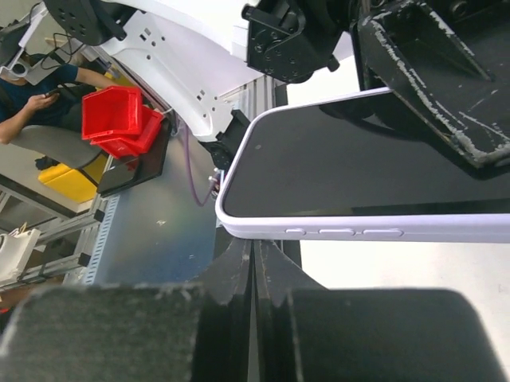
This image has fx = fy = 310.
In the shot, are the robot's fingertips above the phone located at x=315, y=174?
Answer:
No
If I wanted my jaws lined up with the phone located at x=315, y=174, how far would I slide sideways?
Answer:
Right: 2.4 centimeters
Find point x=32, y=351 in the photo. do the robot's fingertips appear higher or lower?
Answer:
Higher
